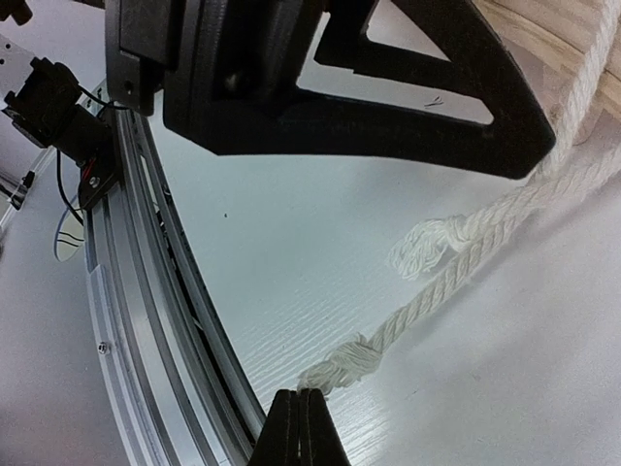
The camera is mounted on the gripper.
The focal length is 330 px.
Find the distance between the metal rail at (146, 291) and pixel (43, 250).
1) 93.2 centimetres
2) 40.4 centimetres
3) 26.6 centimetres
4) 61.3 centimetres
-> 3
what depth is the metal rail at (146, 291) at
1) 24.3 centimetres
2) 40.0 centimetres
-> 1
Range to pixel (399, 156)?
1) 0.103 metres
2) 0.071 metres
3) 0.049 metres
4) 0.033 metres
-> 2
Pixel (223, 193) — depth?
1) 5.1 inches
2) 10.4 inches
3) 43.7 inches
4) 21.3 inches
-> 2
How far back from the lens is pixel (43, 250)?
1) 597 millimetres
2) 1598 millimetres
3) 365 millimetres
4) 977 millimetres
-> 3
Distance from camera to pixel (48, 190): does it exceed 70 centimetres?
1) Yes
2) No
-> 2
